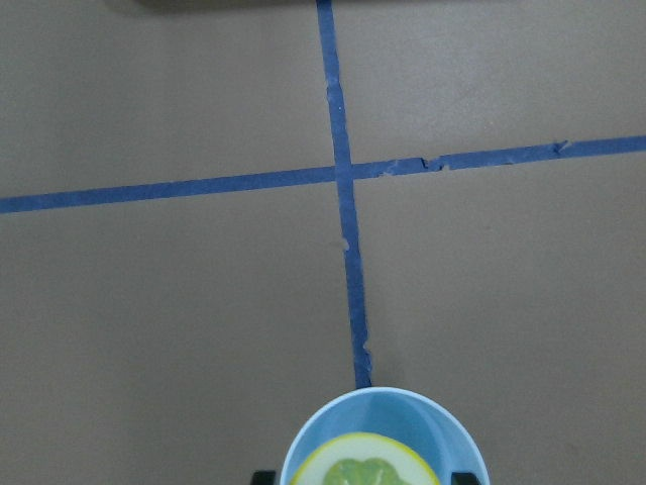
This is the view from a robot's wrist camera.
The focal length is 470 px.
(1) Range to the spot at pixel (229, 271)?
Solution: About 273 millimetres.
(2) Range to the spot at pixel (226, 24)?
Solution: About 305 millimetres.
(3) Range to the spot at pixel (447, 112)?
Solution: About 286 millimetres.
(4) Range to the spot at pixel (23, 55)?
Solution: About 307 millimetres.
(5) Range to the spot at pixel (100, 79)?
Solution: About 301 millimetres.
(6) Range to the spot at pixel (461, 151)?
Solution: About 281 millimetres.
